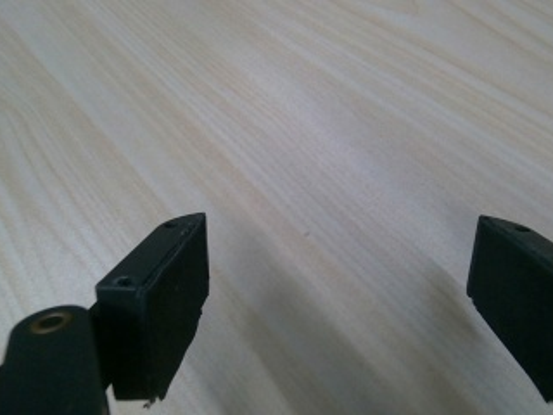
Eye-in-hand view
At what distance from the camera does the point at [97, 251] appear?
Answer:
About 13.4 centimetres
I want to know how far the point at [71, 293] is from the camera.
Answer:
About 12.9 centimetres
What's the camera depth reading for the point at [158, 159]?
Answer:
About 14.5 centimetres
